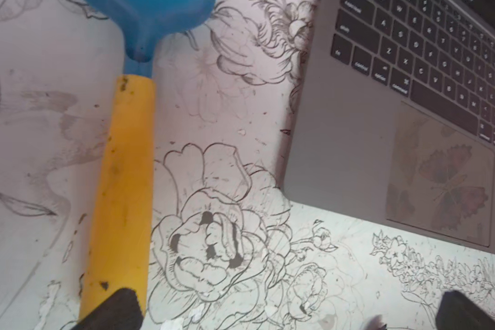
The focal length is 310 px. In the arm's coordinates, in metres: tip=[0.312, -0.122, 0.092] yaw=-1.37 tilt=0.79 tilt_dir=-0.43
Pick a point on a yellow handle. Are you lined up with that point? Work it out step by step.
Yellow handle: at (123, 198)
Spot straight below the gripper: (211, 254)
Offset right in the picture ≈ -0.045 m
Offset up in the picture ≈ 0.030 m
Picture right, in the arm's axes = (cos(yaw), sin(yaw)) = (cos(-1.37), sin(-1.37)) = (0.199, -0.980)
Picture up, in the arm's axes = (-sin(yaw), cos(yaw)) = (0.980, 0.199)
Move = offset right × picture right + offset up × picture up = -0.045 × (0.199, -0.980) + 0.030 × (0.980, 0.199) = (0.020, 0.050) m
Goal = tip + move = (0.312, -0.122) + (0.020, 0.050) = (0.332, -0.072) m
Distance to move = √(0.020² + 0.050²) = 0.054 m
Lined up (within 0.02 m)? 0.054 ≥ 0.02, so no
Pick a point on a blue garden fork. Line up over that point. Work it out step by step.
Blue garden fork: at (157, 3)
Spot straight below the gripper: (211, 254)
Offset right in the picture ≈ -0.036 m
Offset up in the picture ≈ 0.121 m
Picture right, in the arm's axes = (cos(yaw), sin(yaw)) = (cos(-1.37), sin(-1.37)) = (0.199, -0.980)
Picture up, in the arm's axes = (-sin(yaw), cos(yaw)) = (0.980, 0.199)
Move = offset right × picture right + offset up × picture up = -0.036 × (0.199, -0.980) + 0.121 × (0.980, 0.199) = (0.111, 0.059) m
Goal = tip + move = (0.312, -0.122) + (0.111, 0.059) = (0.423, -0.063) m
Distance to move = √(0.111² + 0.059²) = 0.126 m
Lined up already (within 0.02 m)? 0.126 ≥ 0.02, so no
